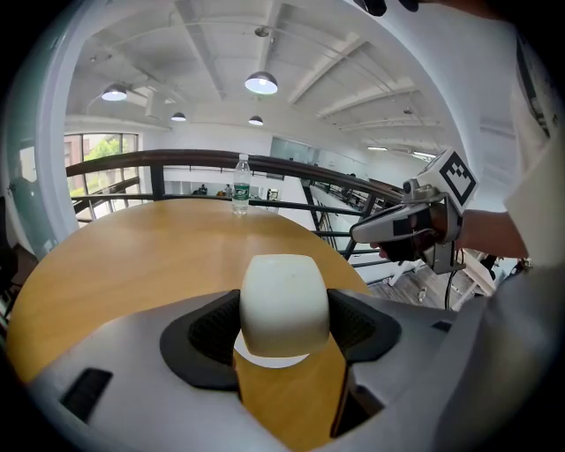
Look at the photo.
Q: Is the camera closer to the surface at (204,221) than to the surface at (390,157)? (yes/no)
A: yes
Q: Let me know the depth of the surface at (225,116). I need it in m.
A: 3.68 m
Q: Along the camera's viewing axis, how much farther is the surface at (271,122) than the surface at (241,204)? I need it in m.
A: 3.65 m
